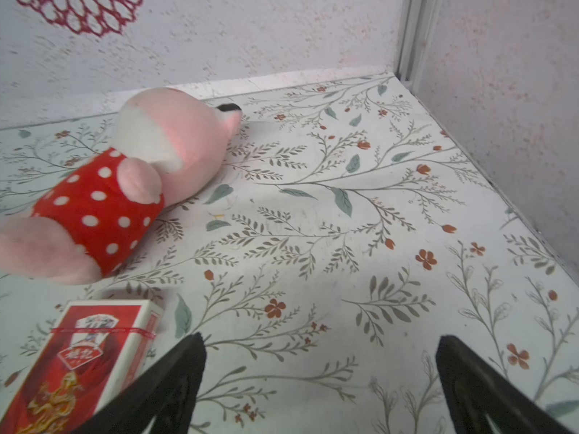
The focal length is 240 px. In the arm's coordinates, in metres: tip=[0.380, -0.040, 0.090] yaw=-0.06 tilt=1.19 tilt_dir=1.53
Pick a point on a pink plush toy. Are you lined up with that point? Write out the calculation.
Pink plush toy: at (70, 240)
Spot straight below the gripper: (327, 384)
Error right in the picture ~ -0.160 m
Error up in the picture ~ 0.067 m
Picture right, in the arm's axes = (cos(yaw), sin(yaw)) = (cos(-0.06), sin(-0.06)) = (0.998, -0.060)
Picture up, in the arm's axes = (-sin(yaw), cos(yaw)) = (0.060, 0.998)
Move = error right * picture right + error up * picture up = -0.160 * (0.998, -0.060) + 0.067 * (0.060, 0.998) = (-0.156, 0.076) m
Target = tip + move = (0.380, -0.040) + (-0.156, 0.076) = (0.224, 0.036) m
Distance to move = sqrt((-0.156)**2 + 0.076**2) = 0.174 m
Lined up (within 0.02 m)? 0.174 >= 0.02, so no
